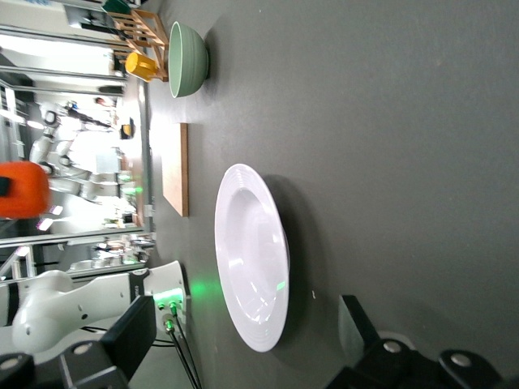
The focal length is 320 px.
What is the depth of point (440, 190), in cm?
18.1
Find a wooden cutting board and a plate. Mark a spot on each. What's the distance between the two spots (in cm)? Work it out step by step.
Wooden cutting board: at (175, 186), depth ≈ 86.1 cm
Plate: at (251, 245), depth ≈ 40.9 cm
Offset across the image ≈ 24.0 cm
Depth offset = 86.1 - 40.9 = 45.2 cm
Total distance = √(offset across the image² + depth offset²) = √(24.0² + 45.2²) = 51.2 cm
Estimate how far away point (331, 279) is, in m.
0.278
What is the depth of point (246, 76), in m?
0.426
